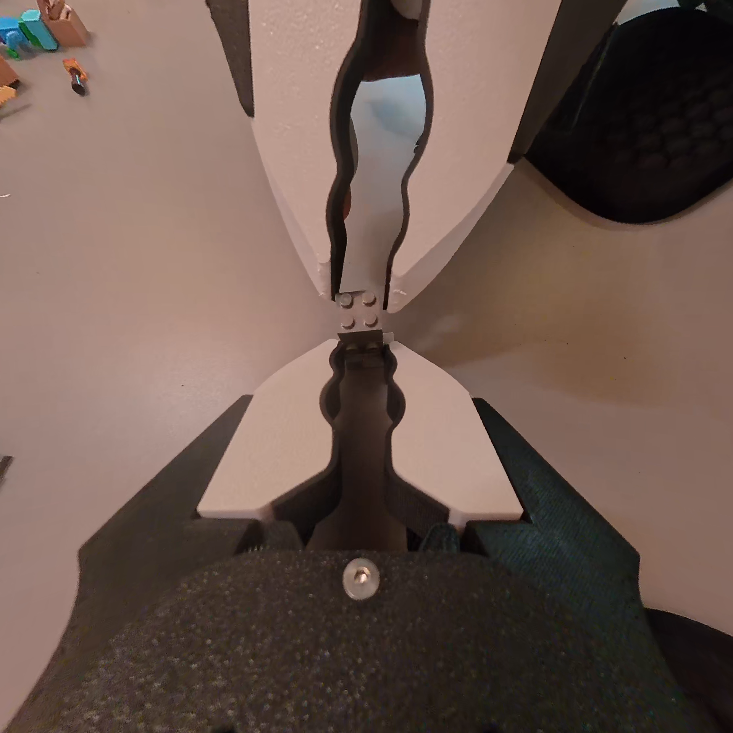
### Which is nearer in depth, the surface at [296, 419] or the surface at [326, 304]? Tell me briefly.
Pretty sure it's the surface at [296, 419].

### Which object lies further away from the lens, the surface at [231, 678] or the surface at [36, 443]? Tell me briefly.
Probably the surface at [36, 443].

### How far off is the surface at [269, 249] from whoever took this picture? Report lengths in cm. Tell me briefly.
About 17.2cm.

